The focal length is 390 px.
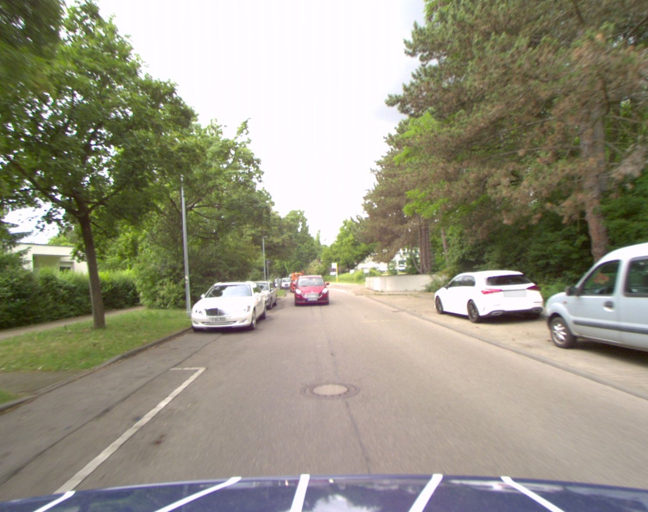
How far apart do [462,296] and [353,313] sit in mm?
6335

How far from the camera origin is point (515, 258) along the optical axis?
55.9ft

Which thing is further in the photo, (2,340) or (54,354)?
(2,340)

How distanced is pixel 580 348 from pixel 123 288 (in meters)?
23.5

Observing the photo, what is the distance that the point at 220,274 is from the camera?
2161cm

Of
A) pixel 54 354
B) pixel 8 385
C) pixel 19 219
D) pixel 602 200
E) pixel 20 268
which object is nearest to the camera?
pixel 8 385

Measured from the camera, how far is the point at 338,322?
564 inches

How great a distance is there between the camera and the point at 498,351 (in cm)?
797

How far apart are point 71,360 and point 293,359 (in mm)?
4482

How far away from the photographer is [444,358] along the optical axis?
7.75m

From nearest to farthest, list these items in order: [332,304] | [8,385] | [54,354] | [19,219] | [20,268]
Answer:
[8,385] < [54,354] < [19,219] < [20,268] < [332,304]

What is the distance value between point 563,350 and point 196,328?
889 cm

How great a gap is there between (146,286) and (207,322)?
8.64 metres

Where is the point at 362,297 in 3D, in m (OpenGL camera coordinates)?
(2.65, -2.96, -27.23)

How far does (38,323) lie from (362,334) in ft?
42.1

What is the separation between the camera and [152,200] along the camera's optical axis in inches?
468

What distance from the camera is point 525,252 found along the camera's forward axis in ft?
56.2

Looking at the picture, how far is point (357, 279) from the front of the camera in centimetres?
5732

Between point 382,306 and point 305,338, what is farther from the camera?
point 382,306

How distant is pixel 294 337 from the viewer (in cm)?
1054

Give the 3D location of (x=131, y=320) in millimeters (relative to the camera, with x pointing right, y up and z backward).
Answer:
(-6772, -2270, -13255)

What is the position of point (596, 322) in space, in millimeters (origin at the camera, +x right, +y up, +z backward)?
(4242, -1049, -6278)

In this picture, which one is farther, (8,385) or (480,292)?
(480,292)
